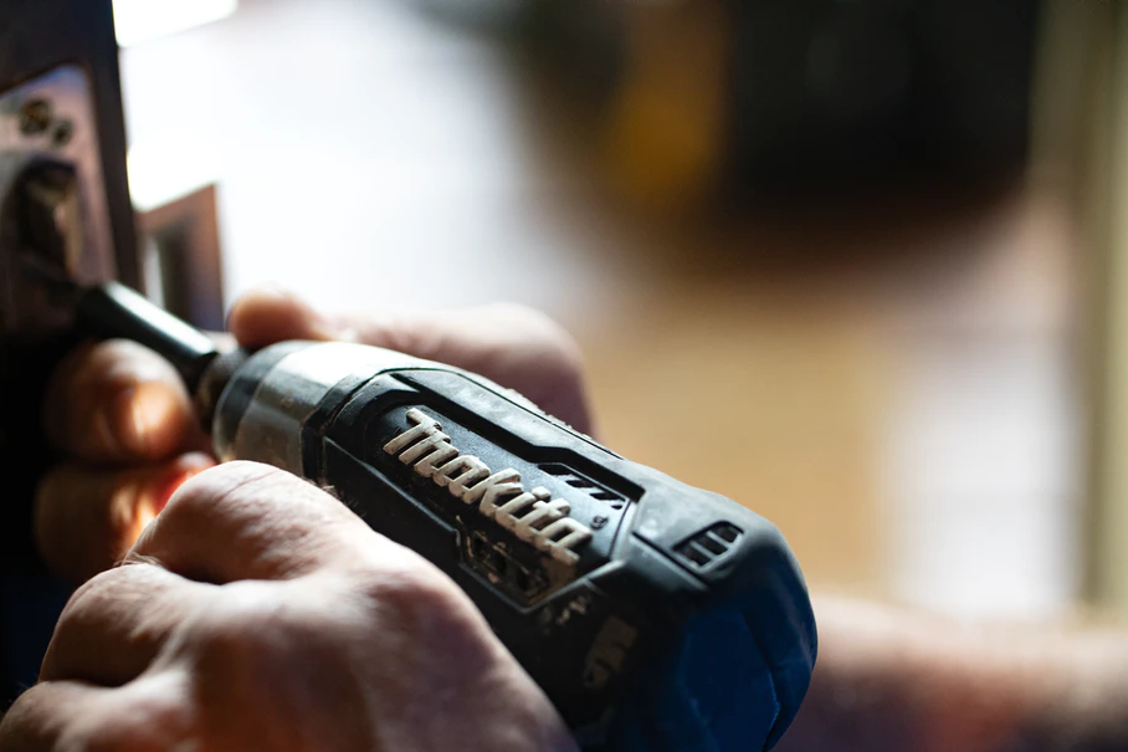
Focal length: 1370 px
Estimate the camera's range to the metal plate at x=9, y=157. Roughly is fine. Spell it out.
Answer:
thirty-three centimetres
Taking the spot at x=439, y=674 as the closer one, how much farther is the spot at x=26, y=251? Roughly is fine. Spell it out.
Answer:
thirteen centimetres
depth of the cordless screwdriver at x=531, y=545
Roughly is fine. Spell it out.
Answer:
twenty-two centimetres
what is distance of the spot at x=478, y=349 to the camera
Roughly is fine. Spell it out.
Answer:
thirty-nine centimetres
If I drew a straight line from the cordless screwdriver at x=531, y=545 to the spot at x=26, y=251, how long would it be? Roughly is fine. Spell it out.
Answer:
eighteen centimetres
